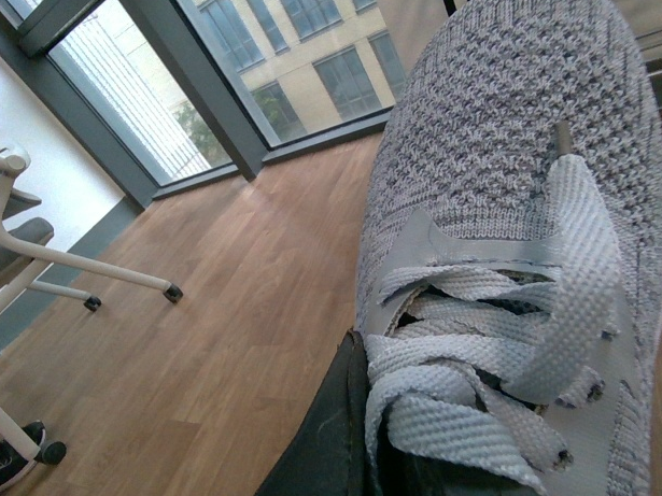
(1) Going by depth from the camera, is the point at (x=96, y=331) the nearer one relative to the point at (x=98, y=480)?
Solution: no
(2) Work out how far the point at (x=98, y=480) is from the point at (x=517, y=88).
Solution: 42.8in
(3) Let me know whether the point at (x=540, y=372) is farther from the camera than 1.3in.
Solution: yes
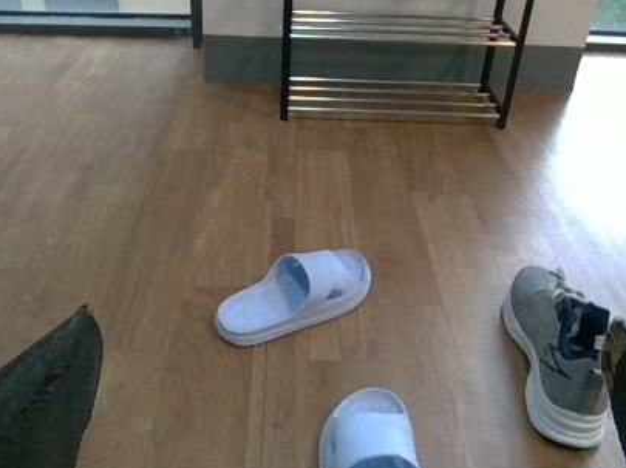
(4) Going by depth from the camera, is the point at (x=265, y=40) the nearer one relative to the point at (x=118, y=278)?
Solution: no
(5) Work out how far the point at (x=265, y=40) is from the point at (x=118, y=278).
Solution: 30.7in
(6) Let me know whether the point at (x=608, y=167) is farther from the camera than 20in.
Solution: yes
